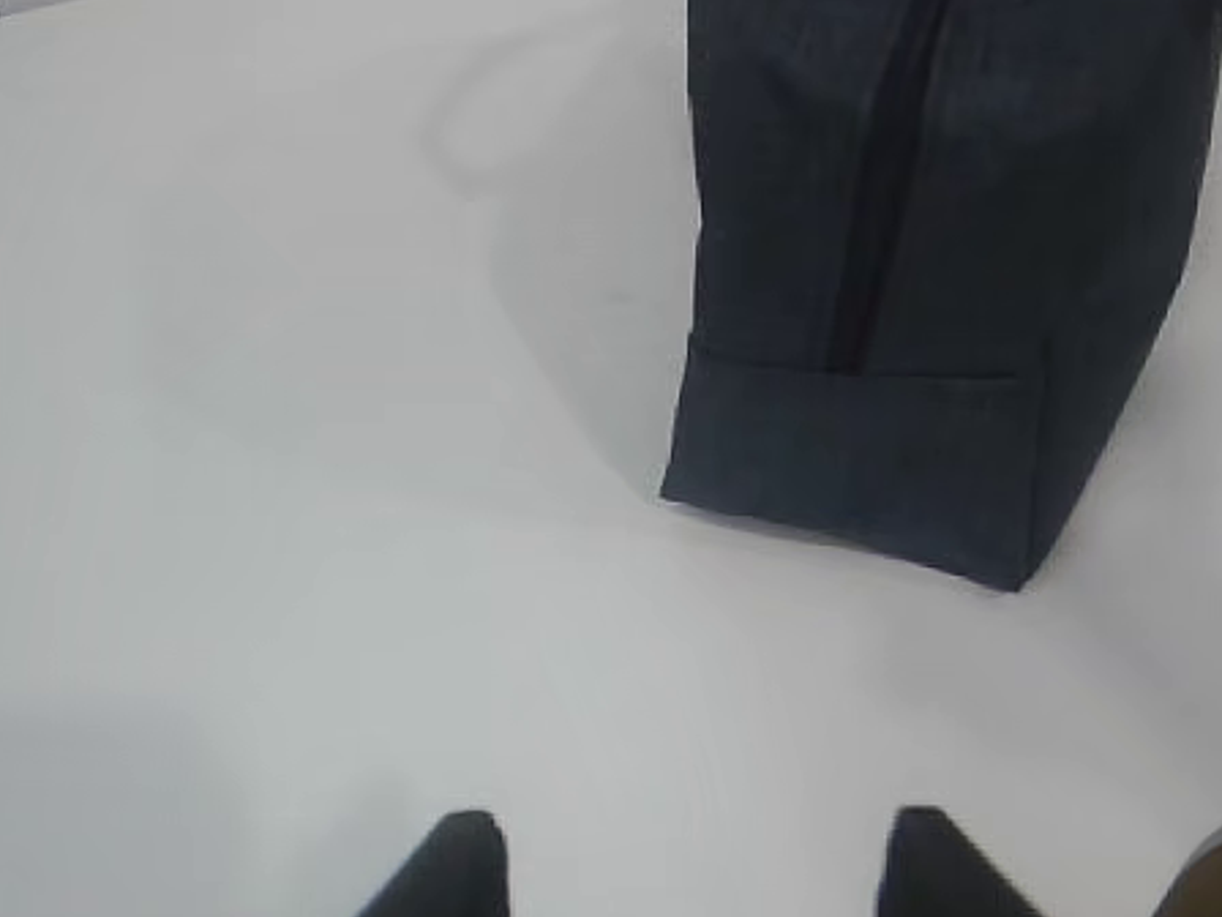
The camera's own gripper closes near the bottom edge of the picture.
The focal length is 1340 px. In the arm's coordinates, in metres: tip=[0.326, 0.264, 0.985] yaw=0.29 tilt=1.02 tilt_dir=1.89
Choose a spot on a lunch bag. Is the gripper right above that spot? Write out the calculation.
Lunch bag: pixel (912, 293)
Spot straight below the gripper: below the image
Gap right in the image: about 0.058 m
Gap up in the image: about 0.228 m
Image right, in the arm's axes = (cos(yaw), sin(yaw)) = (cos(0.29), sin(0.29)) = (0.958, 0.286)
Image up, in the arm's axes = (-sin(yaw), cos(yaw)) = (-0.286, 0.958)
Move = gap right * image right + gap up * image up = 0.058 * (0.958, 0.286) + 0.228 * (-0.286, 0.958) = (-0.010, 0.235) m
Goal = tip + move = (0.326, 0.264) + (-0.010, 0.235) = (0.316, 0.499) m
Distance to move = sqrt((-0.010)^2 + 0.235^2) = 0.235 m
Lined up (within 0.02 m)? 0.235 >= 0.02, so no
